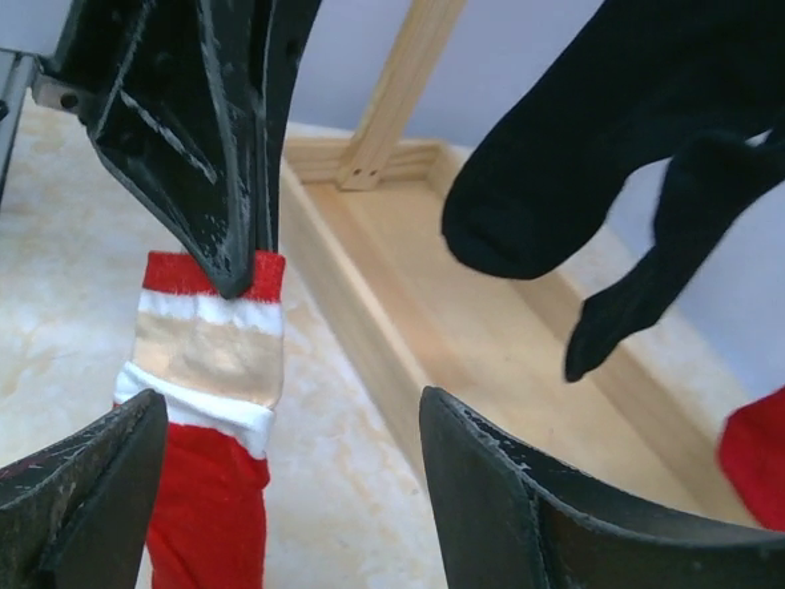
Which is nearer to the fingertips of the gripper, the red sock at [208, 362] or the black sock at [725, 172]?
That would be the red sock.
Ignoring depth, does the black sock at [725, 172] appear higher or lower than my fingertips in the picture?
The black sock at [725, 172] is higher in the picture.
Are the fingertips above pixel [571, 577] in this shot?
Yes.
